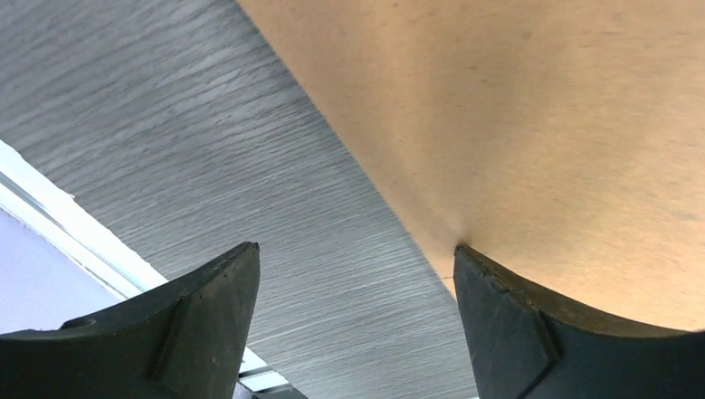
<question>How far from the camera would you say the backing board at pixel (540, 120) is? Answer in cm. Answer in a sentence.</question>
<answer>I'd say 12.3 cm.</answer>
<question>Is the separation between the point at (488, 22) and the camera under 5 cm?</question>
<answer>no</answer>
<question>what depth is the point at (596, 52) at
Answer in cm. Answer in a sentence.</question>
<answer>I'd say 10.8 cm.</answer>
